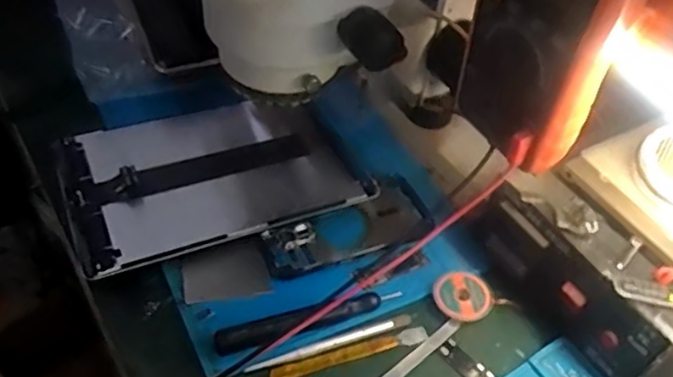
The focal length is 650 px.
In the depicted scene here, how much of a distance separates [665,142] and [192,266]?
35.8 centimetres

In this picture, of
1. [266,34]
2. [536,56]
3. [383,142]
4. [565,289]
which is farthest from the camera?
[383,142]

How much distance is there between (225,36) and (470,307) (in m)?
0.267

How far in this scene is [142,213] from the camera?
53.2 centimetres

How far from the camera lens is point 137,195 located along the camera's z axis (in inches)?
21.09

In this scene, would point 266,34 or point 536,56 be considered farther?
point 266,34

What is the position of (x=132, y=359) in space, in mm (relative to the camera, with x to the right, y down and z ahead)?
(-142, 119, 452)

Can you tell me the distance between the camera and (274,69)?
0.436m

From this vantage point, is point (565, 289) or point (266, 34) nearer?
point (266, 34)

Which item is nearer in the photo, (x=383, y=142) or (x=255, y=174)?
(x=255, y=174)

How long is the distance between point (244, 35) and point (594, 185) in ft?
0.878

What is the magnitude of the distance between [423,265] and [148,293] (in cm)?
21.4

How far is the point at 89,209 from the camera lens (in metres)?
0.523

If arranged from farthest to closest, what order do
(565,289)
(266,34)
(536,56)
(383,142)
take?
1. (383,142)
2. (565,289)
3. (266,34)
4. (536,56)

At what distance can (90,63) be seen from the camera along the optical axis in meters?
0.612

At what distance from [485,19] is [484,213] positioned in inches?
7.46

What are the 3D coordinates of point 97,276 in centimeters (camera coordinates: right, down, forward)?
(-17.6, 6.5, 47.7)

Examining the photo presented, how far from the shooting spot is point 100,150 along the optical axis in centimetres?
59.3

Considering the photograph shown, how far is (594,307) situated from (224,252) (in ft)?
0.898

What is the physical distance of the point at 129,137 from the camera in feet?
1.985

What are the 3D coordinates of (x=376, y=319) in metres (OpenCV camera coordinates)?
(0.030, 0.098, 0.484)

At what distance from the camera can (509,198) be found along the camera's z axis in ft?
1.572

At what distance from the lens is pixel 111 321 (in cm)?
46.8
